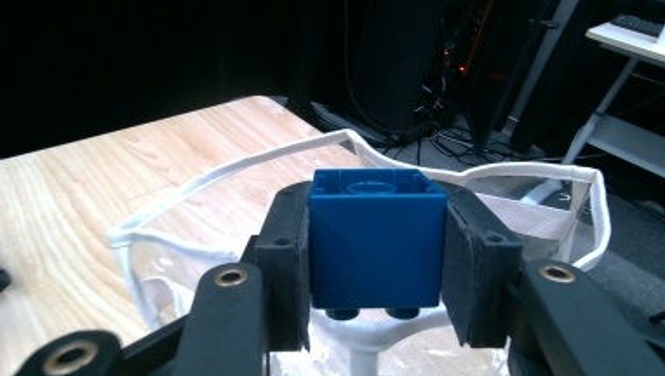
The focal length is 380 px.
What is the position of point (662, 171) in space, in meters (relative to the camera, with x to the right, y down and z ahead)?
(1.389, -0.070, 1.549)

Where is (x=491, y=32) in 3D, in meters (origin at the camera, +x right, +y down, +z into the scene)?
(0.778, -0.760, 1.814)

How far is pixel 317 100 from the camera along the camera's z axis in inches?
72.55

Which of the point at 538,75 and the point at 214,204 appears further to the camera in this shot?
the point at 538,75

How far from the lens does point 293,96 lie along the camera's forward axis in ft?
5.715

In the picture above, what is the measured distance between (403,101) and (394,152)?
0.304 meters

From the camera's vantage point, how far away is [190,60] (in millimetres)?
1425

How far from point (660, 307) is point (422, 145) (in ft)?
3.750

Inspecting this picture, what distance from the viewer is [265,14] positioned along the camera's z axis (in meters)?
1.538

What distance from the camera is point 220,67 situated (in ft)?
5.002

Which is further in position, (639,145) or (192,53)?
(639,145)

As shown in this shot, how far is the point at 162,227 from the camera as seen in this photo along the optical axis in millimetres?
424

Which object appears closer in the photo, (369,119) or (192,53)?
(192,53)

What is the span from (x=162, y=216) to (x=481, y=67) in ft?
6.124

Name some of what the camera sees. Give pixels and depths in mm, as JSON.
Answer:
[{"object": "blue brick", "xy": [376, 237], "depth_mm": 90}]

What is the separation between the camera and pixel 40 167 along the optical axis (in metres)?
0.470

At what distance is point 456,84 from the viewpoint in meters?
2.027

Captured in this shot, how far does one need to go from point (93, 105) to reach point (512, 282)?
148.9 centimetres
